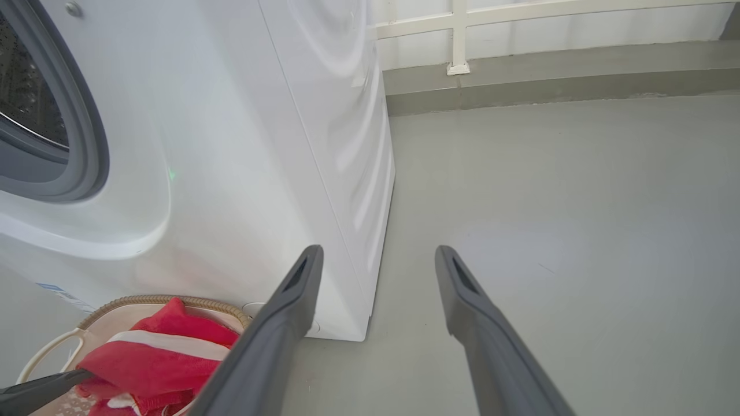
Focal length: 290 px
**Question:** The spot at 665,222 further away than the spot at 650,170? True or false?
**Answer:** false

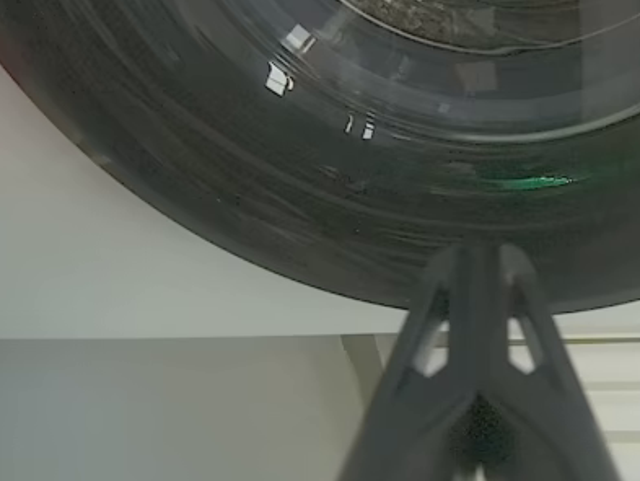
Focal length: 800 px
**Question:** The spot at 49,134 further away than the spot at 44,66? True or false?
**Answer:** true

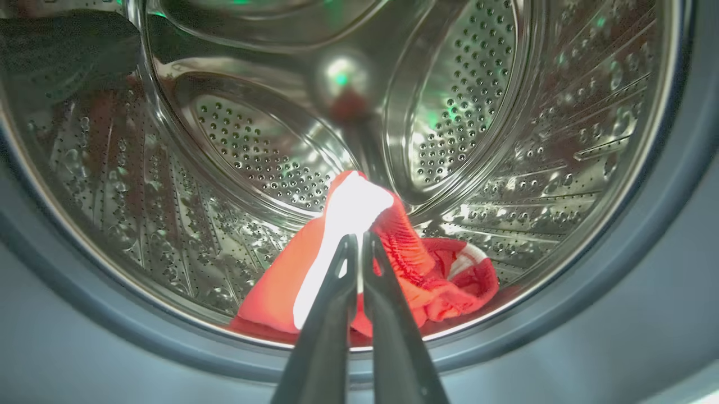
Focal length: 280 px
**Question:** The spot at 114,359 further away than the spot at 182,337? True or false?
**Answer:** false

